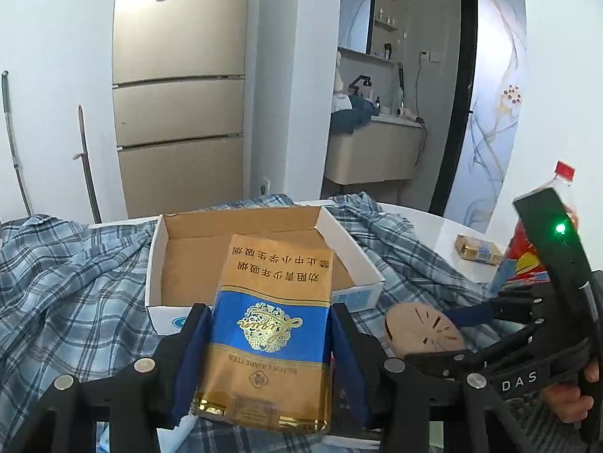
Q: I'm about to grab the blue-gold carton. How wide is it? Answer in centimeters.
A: 4.8
